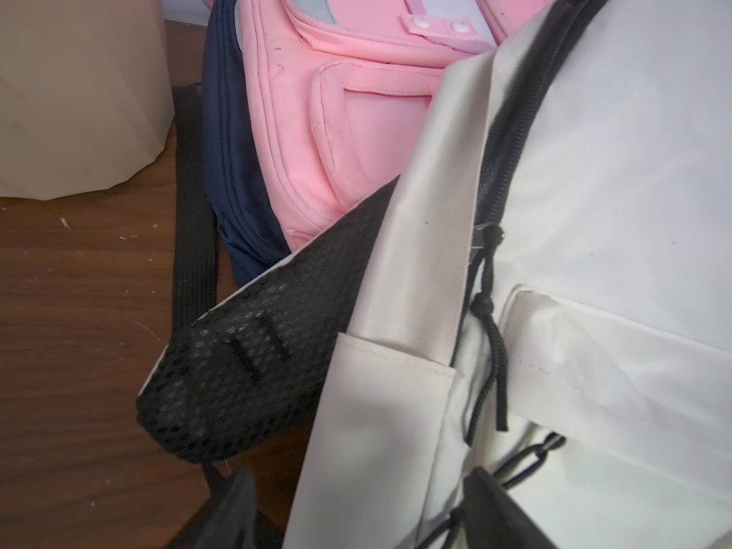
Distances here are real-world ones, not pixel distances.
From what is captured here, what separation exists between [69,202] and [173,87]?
0.122 meters

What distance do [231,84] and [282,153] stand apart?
0.098 metres

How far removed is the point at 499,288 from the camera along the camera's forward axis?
5.31 inches

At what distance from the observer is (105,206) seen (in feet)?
0.674

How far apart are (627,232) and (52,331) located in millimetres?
312

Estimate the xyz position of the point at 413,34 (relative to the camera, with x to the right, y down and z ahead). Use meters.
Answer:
(0.033, -0.158, 0.220)

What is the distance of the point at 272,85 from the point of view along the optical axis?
17.8 centimetres

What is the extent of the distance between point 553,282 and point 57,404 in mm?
258

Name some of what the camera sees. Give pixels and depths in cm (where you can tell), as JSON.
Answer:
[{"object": "black pull cord", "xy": [487, 309]}, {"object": "black zipper", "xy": [502, 132], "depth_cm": 12.7}]

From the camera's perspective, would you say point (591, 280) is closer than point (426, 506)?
No

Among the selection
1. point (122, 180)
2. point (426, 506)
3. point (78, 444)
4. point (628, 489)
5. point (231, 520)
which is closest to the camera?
point (231, 520)

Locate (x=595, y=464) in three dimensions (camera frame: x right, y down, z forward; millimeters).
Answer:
(96, 75, 131)

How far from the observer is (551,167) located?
13.6cm

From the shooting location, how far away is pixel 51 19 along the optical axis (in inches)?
5.19

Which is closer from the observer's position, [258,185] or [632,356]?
[632,356]

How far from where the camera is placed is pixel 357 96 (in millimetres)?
190

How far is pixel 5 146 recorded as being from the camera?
0.523 ft

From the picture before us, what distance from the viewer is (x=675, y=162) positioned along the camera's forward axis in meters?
0.154
